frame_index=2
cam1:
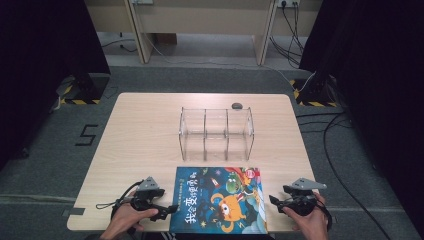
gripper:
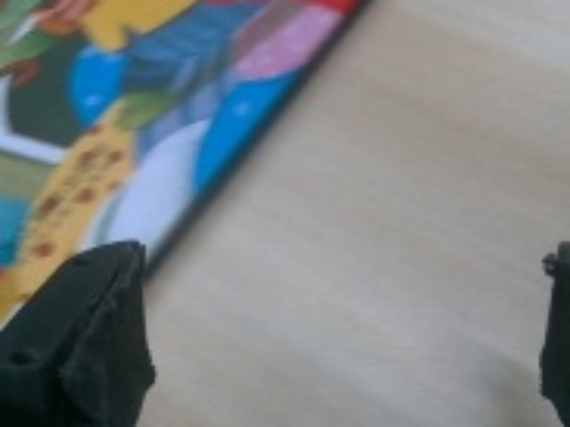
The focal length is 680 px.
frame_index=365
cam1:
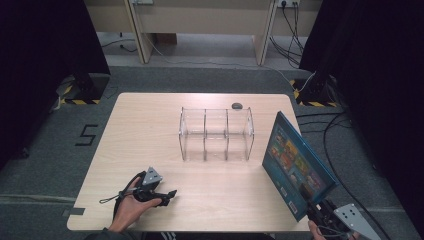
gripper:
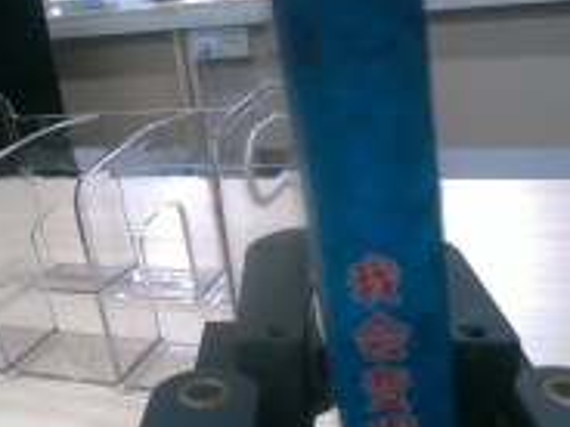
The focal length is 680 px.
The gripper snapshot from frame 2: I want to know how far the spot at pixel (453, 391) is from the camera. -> Estimated at 12.4 centimeters.
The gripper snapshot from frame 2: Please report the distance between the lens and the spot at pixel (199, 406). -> It's about 12.7 centimeters away.
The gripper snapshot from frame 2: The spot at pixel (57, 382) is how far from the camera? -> I'd estimate 6.6 centimeters.
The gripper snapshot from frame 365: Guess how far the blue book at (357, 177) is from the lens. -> The blue book at (357, 177) sits about 5.6 centimeters away.
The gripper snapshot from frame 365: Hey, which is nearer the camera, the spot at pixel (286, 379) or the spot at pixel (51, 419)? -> It looks like the spot at pixel (286, 379) is nearer.
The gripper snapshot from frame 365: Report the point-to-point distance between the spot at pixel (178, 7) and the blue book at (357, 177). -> Best guess: 187.3 centimeters.
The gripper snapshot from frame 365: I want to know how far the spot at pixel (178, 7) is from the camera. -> Roughly 182.3 centimeters.
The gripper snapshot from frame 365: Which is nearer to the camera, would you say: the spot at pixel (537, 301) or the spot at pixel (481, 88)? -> Should be the spot at pixel (537, 301).
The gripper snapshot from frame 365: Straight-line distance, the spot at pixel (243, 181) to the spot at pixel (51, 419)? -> Close to 16.9 centimeters.
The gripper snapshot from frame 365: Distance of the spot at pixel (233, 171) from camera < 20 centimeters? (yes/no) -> no
